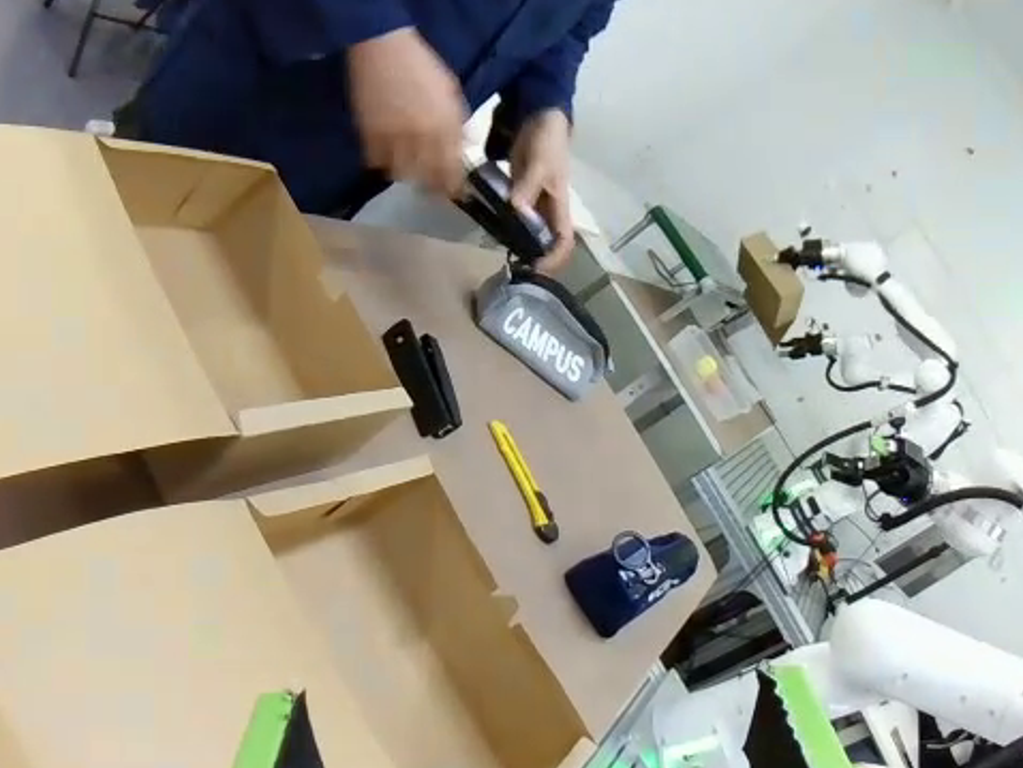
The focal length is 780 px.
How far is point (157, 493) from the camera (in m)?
0.46
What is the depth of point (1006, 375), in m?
2.88
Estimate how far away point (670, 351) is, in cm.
204.4
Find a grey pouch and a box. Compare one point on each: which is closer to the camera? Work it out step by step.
Grey pouch: at (523, 306), depth ≈ 96.0 cm
Box: at (84, 296), depth ≈ 36.3 cm
Depths: 36.3 < 96.0
Closer to the camera: box
